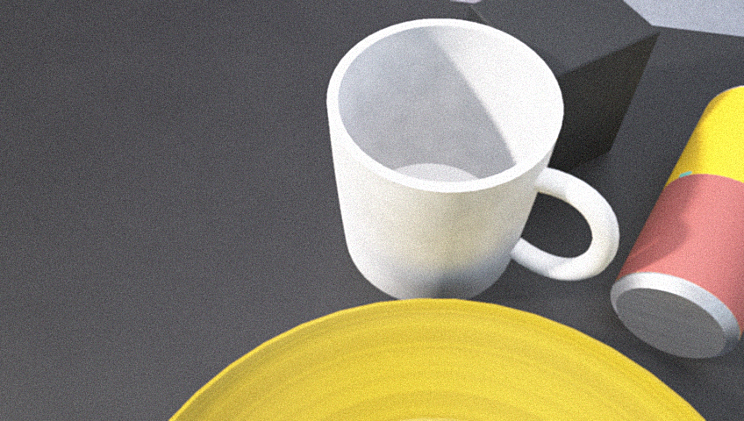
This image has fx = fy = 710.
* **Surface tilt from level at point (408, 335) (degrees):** 34°
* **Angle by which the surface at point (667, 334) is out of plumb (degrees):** 0°
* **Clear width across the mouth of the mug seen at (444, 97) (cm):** 8.4 centimeters
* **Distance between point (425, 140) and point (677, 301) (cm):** 14.2 centimeters
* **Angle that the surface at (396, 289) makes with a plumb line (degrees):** 3°
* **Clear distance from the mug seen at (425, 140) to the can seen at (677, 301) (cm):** 1.0 centimeters
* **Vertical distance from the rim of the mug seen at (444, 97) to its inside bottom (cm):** 9.1 centimeters
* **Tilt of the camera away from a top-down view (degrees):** 35°
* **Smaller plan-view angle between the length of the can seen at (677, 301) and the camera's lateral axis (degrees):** 57°
